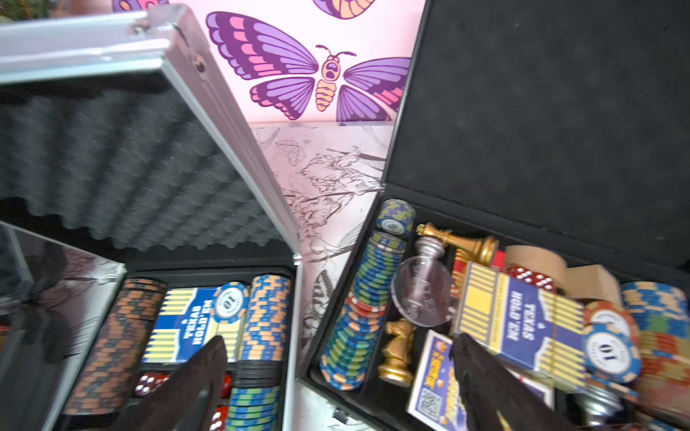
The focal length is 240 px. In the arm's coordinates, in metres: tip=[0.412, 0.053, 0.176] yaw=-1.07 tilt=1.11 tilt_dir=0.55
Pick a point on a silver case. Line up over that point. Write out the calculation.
Silver case: pixel (93, 52)
Going straight down, the gripper lands at: (354, 380)
Gap right in the image ≈ -0.082 m
Gap up in the image ≈ 0.076 m
Image right, in the arm's axes = (cos(yaw), sin(yaw)) = (cos(-1.07), sin(-1.07)) = (0.480, -0.877)
Image up, in the arm's axes = (-sin(yaw), cos(yaw)) = (0.877, 0.480)
Move = gap right × image right + gap up × image up = -0.082 × (0.480, -0.877) + 0.076 × (0.877, 0.480) = (0.027, 0.108) m
Target = tip + move = (0.412, 0.053) + (0.027, 0.108) = (0.439, 0.161) m
Length of the move = √(0.027² + 0.108²) = 0.111 m
Lined up before moving (within 0.02 m)? 0.111 ≥ 0.02, so no
